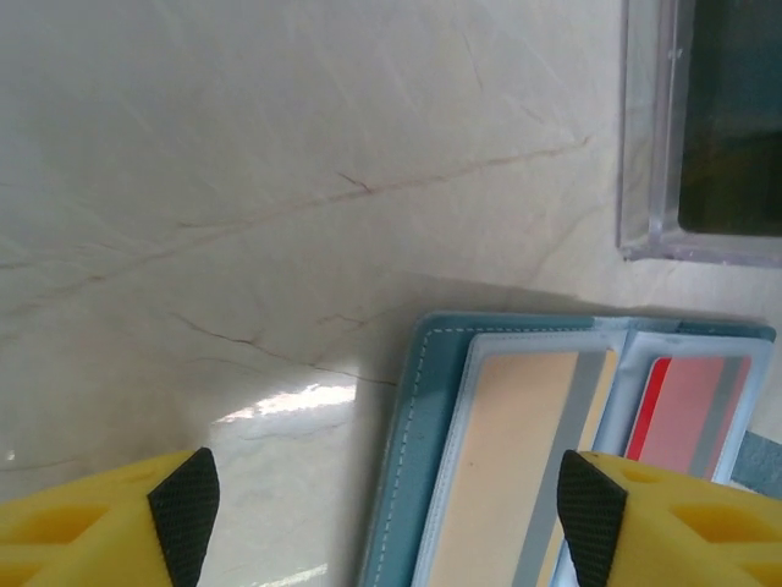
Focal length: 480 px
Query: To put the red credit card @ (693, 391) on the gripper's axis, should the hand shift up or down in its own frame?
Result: Move down.
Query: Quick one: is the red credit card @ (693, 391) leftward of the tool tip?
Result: no
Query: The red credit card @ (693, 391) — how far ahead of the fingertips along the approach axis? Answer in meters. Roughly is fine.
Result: Around 0.06 m forward.
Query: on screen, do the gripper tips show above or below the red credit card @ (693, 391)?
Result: The gripper tips appear below the red credit card @ (693, 391) in the frame.
